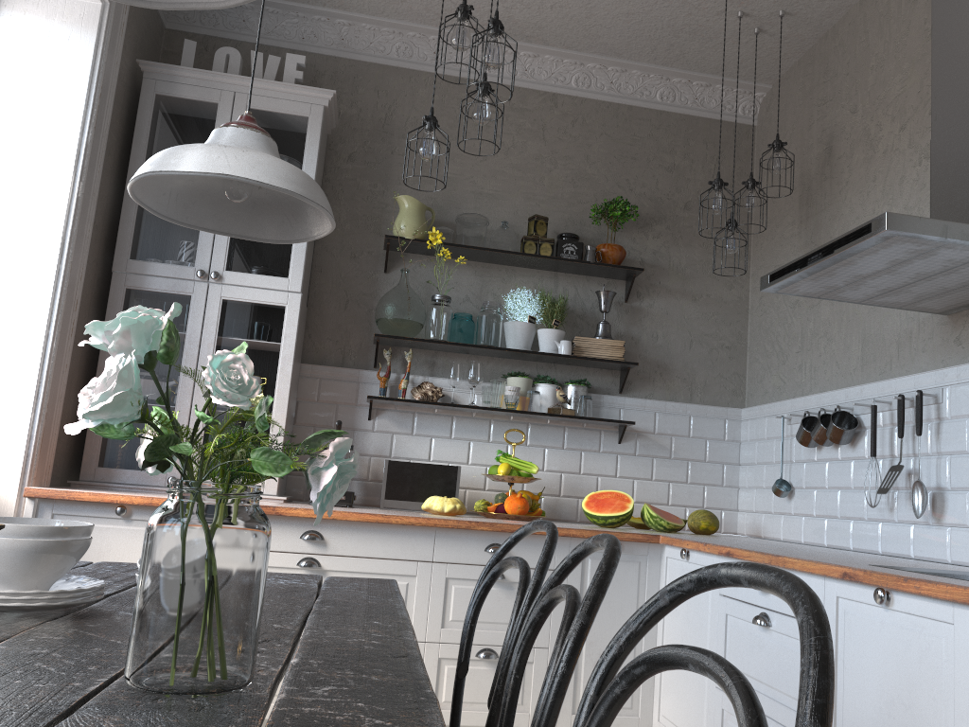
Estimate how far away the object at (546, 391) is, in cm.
425.2
